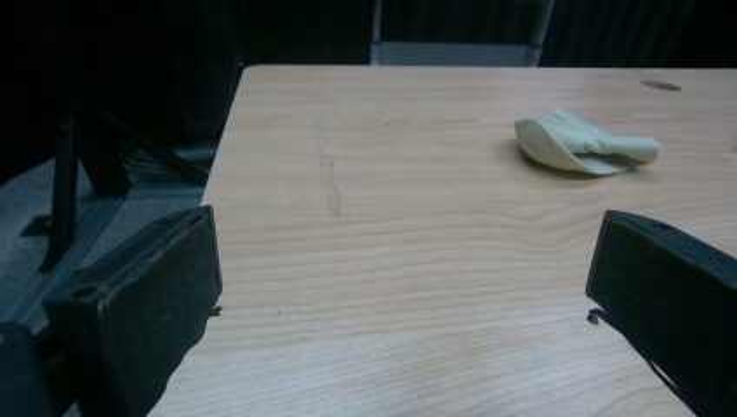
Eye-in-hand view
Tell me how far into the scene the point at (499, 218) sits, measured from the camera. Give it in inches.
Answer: It's about 9.2 inches away.
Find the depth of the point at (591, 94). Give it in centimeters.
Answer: 47.3 centimeters or so.
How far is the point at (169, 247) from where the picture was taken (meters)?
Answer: Roughly 0.069 meters from the viewpoint.
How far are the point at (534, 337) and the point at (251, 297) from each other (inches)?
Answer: Somewhere around 5.0 inches.
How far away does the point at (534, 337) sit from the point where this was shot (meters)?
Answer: Approximately 0.161 meters.
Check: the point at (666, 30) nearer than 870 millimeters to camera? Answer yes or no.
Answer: no
